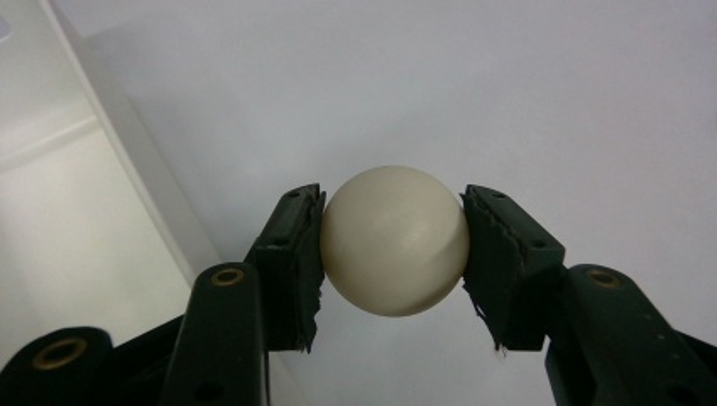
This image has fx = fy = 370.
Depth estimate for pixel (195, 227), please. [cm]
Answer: 20.7
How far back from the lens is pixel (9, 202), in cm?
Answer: 20.9
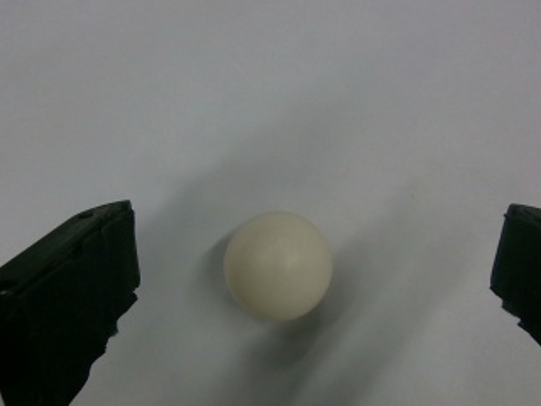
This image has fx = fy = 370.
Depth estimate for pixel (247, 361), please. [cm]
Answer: 14.7
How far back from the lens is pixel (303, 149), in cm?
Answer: 18.0
